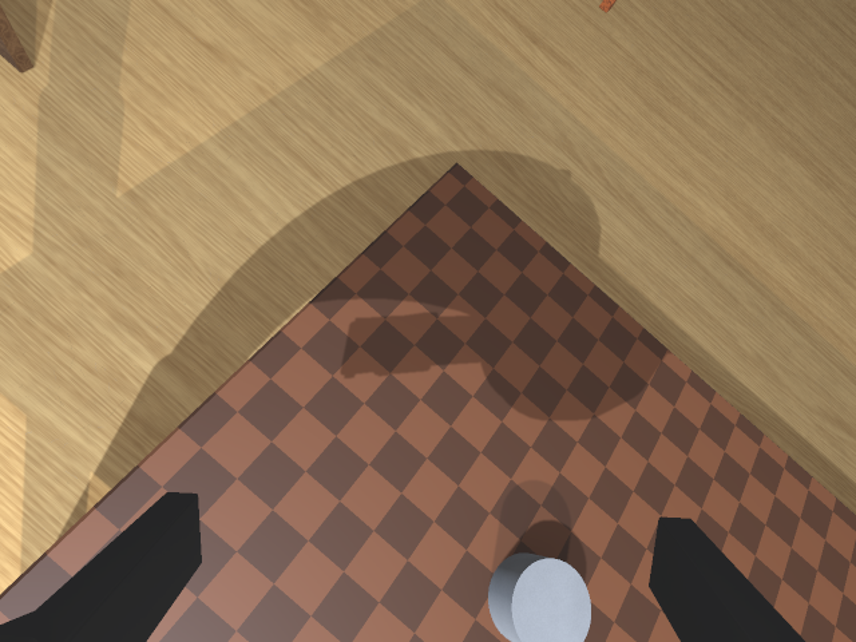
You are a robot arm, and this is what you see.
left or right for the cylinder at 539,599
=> right
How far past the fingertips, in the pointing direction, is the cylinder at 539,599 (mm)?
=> approximately 103 mm
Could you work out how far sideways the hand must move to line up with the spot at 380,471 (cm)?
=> left by 2.8 cm
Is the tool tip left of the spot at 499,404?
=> yes
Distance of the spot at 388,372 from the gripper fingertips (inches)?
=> approximately 6.6 in
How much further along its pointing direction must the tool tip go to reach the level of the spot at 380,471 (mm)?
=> approximately 136 mm
